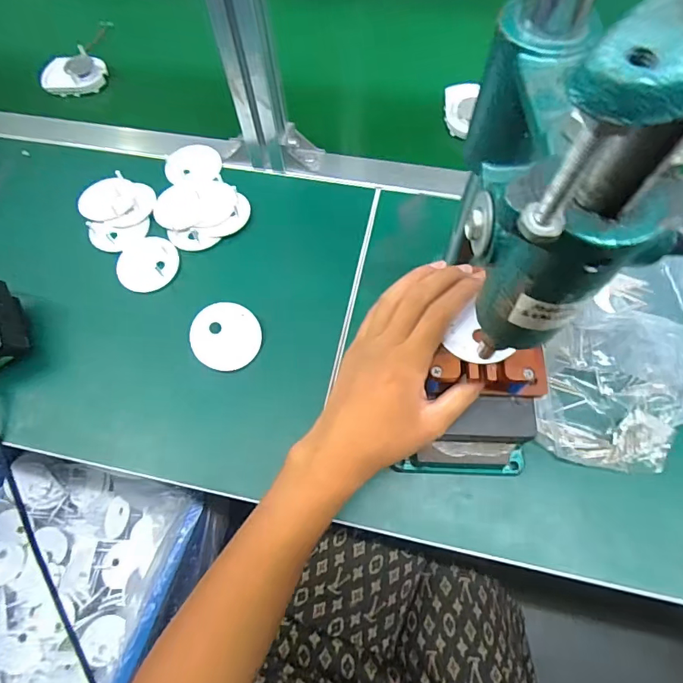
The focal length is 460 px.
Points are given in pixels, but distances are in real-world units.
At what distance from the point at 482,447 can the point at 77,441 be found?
1.120 ft

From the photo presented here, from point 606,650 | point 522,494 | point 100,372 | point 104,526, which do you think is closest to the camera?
point 522,494

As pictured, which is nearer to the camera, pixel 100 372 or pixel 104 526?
pixel 100 372

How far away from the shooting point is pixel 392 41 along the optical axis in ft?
2.778

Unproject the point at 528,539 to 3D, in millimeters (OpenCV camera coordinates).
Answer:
(146, 154, 357)

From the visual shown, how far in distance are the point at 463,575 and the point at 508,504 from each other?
173mm

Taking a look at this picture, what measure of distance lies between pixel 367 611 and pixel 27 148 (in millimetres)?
635

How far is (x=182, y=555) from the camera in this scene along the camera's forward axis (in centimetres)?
52.0

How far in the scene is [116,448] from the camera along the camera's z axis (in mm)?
396

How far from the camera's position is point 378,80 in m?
0.897

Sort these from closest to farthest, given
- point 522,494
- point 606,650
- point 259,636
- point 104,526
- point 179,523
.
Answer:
point 259,636 → point 522,494 → point 179,523 → point 104,526 → point 606,650

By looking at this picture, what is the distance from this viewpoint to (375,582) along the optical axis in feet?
1.510

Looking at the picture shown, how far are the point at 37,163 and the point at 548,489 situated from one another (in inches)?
25.03

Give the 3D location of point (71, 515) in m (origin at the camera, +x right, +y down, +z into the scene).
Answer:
(-0.433, 0.279, 0.735)

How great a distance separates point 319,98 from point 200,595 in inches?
35.03

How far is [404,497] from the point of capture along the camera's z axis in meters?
0.380

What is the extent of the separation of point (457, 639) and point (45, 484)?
0.637 m

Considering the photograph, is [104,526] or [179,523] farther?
[104,526]

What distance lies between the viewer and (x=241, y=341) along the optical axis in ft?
1.407

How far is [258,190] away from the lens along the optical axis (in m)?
0.498

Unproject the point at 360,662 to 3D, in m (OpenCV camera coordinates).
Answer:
(0.017, 0.297, 0.424)

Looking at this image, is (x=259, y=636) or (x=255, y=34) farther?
(x=255, y=34)

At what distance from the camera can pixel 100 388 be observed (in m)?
0.418
